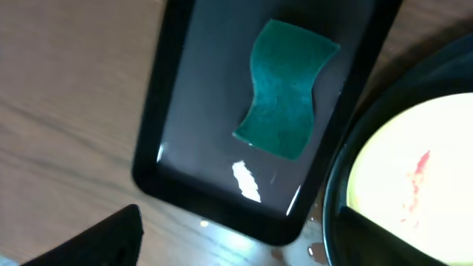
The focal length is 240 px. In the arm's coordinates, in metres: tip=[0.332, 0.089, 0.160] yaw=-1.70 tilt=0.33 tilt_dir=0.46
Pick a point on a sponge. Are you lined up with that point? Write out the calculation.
Sponge: at (293, 52)
Going straight down, the gripper lands at: (264, 141)
Error right in the image ≈ 0.023 m
Error up in the image ≈ 0.083 m
Image right, in the arm's axes = (cos(yaw), sin(yaw)) = (cos(-1.70), sin(-1.70)) = (-0.129, -0.992)
Image up, in the arm's axes = (-sin(yaw), cos(yaw)) = (0.992, -0.129)
Move = error right × image right + error up × image up = 0.023 × (-0.129, -0.992) + 0.083 × (0.992, -0.129) = (0.079, -0.034) m
Goal = tip + move = (0.332, 0.089) + (0.079, -0.034) = (0.411, 0.055) m
Length of the move = √(0.079² + (-0.034)²) = 0.086 m
Lined up (within 0.02 m)? 0.086 ≥ 0.02, so no
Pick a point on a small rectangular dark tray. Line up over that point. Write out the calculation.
Small rectangular dark tray: at (189, 151)
Going straight down, the gripper lands at: (264, 141)
Error right in the image ≈ -0.089 m
Error up in the image ≈ -0.023 m
Image right, in the arm's axes = (cos(yaw), sin(yaw)) = (cos(-1.70), sin(-1.70)) = (-0.129, -0.992)
Image up, in the arm's axes = (-sin(yaw), cos(yaw)) = (0.992, -0.129)
Move = error right × image right + error up × image up = -0.089 × (-0.129, -0.992) + (-0.023) × (0.992, -0.129) = (-0.011, 0.091) m
Goal = tip + move = (0.332, 0.089) + (-0.011, 0.091) = (0.321, 0.180) m
Length of the move = √((-0.011)² + 0.091²) = 0.092 m
Lined up before moving (within 0.02 m)? 0.092 ≥ 0.02, so no
